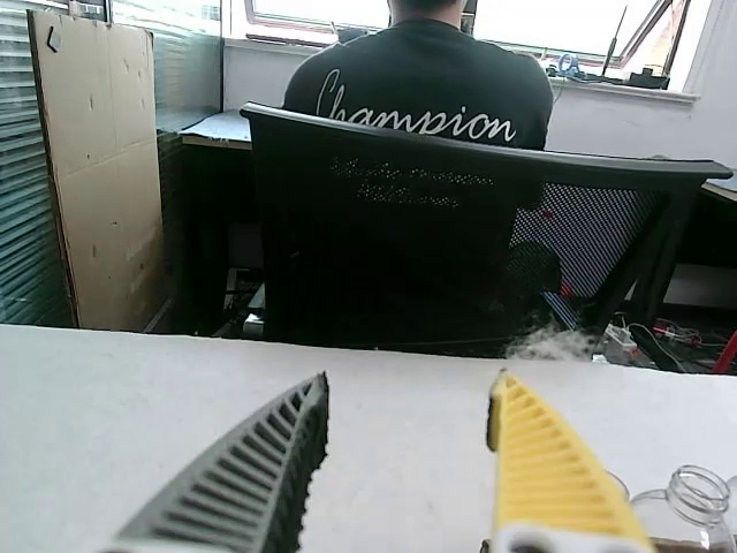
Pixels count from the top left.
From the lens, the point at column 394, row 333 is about 25.7 inches away.
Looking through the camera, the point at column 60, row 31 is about 32.6 inches away.
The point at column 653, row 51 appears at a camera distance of 82.9 inches.
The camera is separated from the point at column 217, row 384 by 15.5 inches.
